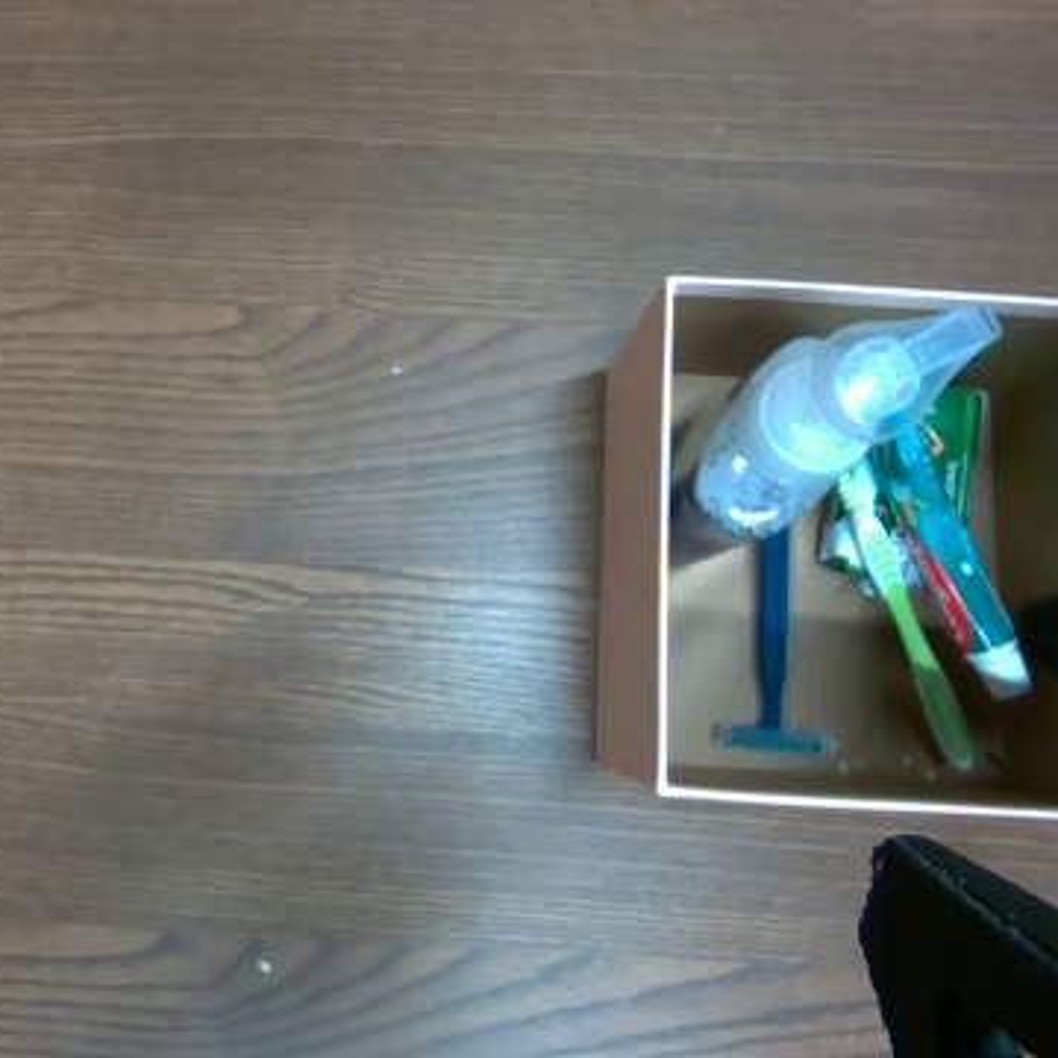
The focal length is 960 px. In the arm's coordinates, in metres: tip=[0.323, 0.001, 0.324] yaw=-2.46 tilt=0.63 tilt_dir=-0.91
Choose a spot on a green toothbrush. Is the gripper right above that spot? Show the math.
Green toothbrush: pixel (868, 556)
Spot straight below the gripper: (387, 741)
Offset right in the image ≈ 0.204 m
Offset up in the image ≈ 0.080 m
Image right, in the arm's axes = (cos(yaw), sin(yaw)) = (cos(-2.46), sin(-2.46)) = (-0.777, -0.630)
Image up, in the arm's axes = (-sin(yaw), cos(yaw)) = (0.630, -0.777)
Move = offset right × image right + offset up × image up = 0.204 × (-0.777, -0.630) + 0.080 × (0.630, -0.777) = (-0.108, -0.191) m
New position = tip + move = (0.323, 0.001) + (-0.108, -0.191) = (0.215, -0.190) m
Length of the move = √((-0.108)² + (-0.191)²) = 0.219 m
Lined up (within 0.02 m)? 0.219 ≥ 0.02, so no
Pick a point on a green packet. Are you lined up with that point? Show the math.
Green packet: pixel (962, 427)
Spot straight below the gripper: (387, 741)
Offset right in the image ≈ 0.251 m
Offset up in the image ≈ 0.139 m
Image right, in the arm's axes = (cos(yaw), sin(yaw)) = (cos(-2.46), sin(-2.46)) = (-0.777, -0.630)
Image up, in the arm's axes = (-sin(yaw), cos(yaw)) = (0.630, -0.777)
Move = offset right × image right + offset up × image up = 0.251 × (-0.777, -0.630) + 0.139 × (0.630, -0.777) = (-0.107, -0.266) m
New position = tip + move = (0.323, 0.001) + (-0.107, -0.266) = (0.216, -0.265) m
Length of the move = √((-0.107)² + (-0.266)²) = 0.287 m
Lined up (within 0.02 m)? 0.287 ≥ 0.02, so no
